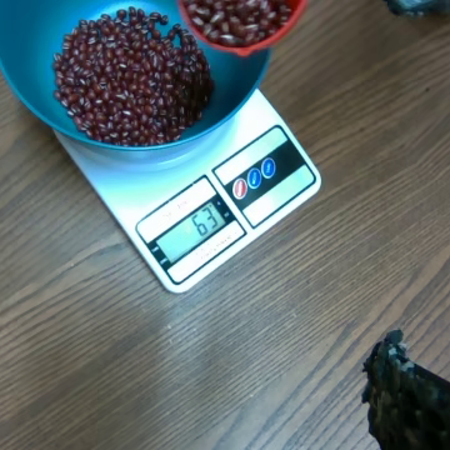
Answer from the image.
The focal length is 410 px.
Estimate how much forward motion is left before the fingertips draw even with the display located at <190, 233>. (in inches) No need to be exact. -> About 8 in.
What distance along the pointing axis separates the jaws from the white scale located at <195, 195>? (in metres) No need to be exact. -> That'd be 0.21 m.
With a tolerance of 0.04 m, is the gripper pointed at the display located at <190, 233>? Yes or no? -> No.
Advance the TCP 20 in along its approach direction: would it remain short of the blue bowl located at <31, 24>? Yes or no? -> No.
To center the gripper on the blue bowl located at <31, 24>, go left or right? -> Hmm, left.
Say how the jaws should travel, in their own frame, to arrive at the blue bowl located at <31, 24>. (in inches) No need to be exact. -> Move 4 in left, 3 in up and 9 in forward.
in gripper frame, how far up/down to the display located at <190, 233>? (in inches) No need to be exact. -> For the arm to point straight at the display located at <190, 233>, its up/down shift in the tool frame is 3 in down.
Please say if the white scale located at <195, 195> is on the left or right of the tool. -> My answer: right.
